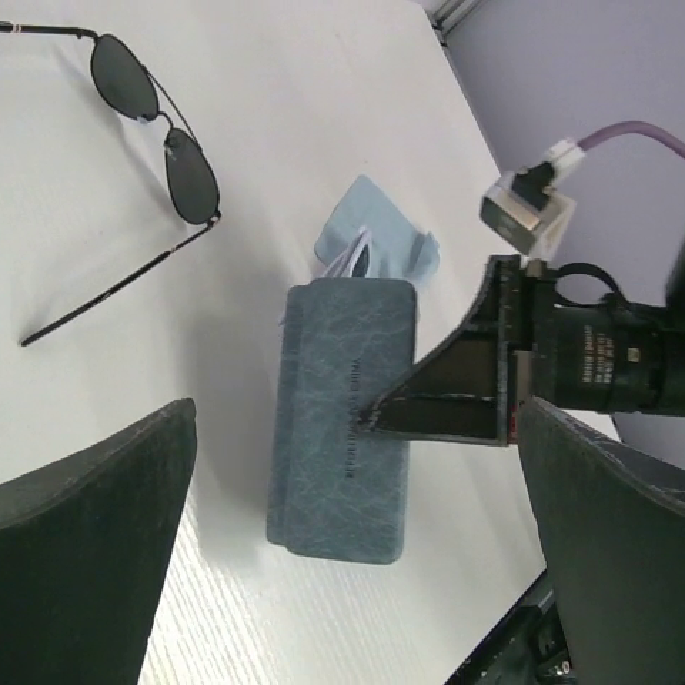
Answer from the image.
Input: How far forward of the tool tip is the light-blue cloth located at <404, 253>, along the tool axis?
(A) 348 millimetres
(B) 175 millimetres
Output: A
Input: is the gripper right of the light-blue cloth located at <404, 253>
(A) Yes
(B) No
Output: B
